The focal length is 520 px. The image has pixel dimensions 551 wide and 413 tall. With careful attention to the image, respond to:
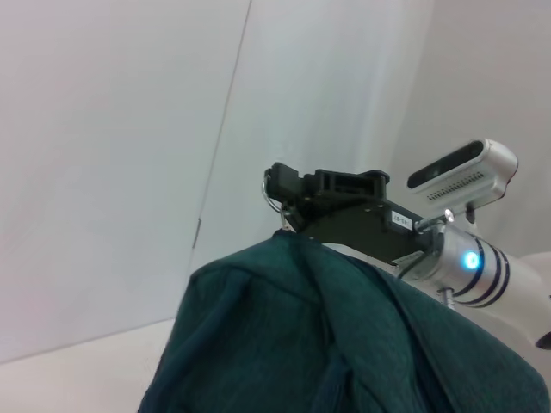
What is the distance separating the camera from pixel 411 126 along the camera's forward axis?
144.4 centimetres

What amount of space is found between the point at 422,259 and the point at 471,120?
1.085m

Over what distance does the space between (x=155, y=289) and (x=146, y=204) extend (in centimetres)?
12.9

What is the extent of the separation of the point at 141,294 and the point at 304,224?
342 mm

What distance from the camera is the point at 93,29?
474mm

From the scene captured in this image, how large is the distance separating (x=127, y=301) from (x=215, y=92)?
0.926 feet

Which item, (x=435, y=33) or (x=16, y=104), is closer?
(x=16, y=104)

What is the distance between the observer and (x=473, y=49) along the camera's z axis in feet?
4.468

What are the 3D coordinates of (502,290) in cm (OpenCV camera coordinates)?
(18.4, 6.4, 41.9)

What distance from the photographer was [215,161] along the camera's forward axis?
0.717 meters

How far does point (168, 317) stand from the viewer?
72.2 cm

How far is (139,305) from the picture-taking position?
0.660 m

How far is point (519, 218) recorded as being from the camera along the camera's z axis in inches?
53.79

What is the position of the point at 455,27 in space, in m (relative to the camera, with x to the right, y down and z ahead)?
(0.483, -0.472, 1.377)

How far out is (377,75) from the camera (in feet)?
3.929

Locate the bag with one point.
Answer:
(328,344)

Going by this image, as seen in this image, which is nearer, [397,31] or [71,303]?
[71,303]

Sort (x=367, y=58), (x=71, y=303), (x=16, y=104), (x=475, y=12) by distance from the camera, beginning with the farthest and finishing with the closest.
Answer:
(x=475, y=12), (x=367, y=58), (x=71, y=303), (x=16, y=104)
